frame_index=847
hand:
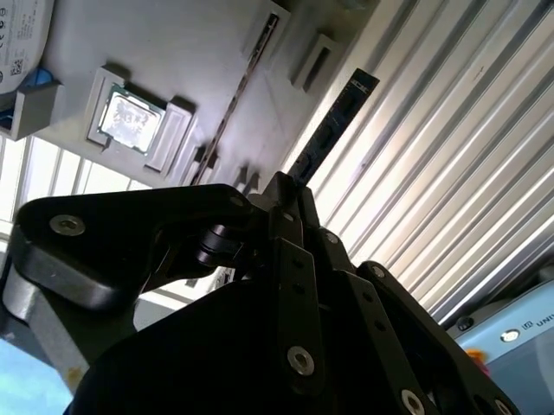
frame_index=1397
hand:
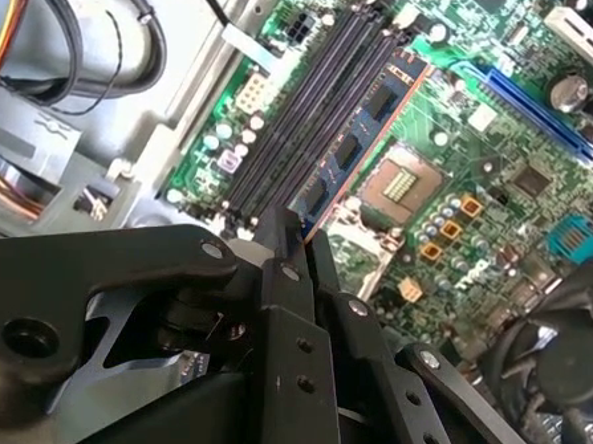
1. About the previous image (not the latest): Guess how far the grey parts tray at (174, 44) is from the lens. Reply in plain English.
It's about 0.219 m away.
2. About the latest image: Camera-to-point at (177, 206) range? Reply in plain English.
It's roughly 0.322 m from the lens.
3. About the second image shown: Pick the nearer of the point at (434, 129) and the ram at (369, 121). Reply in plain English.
That would be the ram at (369, 121).
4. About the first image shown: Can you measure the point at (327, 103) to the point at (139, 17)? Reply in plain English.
My estimate is 0.134 m.
